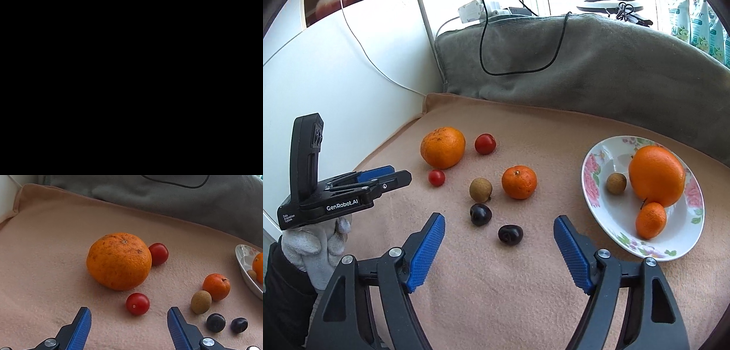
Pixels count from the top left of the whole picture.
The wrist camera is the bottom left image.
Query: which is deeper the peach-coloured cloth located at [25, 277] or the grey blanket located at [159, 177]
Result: grey blanket
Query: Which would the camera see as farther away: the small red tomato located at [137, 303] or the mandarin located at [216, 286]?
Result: mandarin
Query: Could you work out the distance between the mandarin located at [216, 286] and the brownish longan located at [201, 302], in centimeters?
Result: 4
